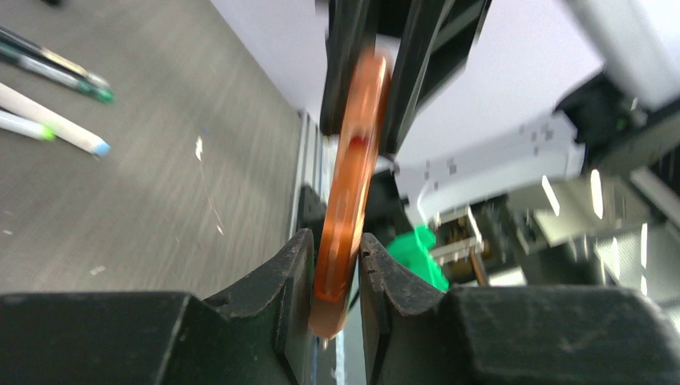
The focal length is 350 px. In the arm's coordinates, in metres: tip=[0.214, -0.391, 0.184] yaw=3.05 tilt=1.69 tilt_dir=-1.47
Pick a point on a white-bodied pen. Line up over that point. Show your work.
White-bodied pen: pixel (15, 102)
Going straight down, the gripper lands at: (103, 347)
Offset right in the image ~ -0.128 m
Offset up in the image ~ 0.093 m
Image right, in the arm's axes = (cos(yaw), sin(yaw)) = (cos(3.05), sin(3.05)) = (-0.996, 0.091)
Image up, in the arm's axes = (-sin(yaw), cos(yaw)) = (-0.091, -0.996)
Move = offset right * image right + offset up * image up = -0.128 * (-0.996, 0.091) + 0.093 * (-0.091, -0.996) = (0.119, -0.104) m
Target = tip + move = (0.214, -0.391) + (0.119, -0.104) = (0.333, -0.495) m
Length of the move = sqrt(0.119**2 + (-0.104)**2) = 0.158 m
Lined up already (within 0.02 m)? 0.158 >= 0.02, so no
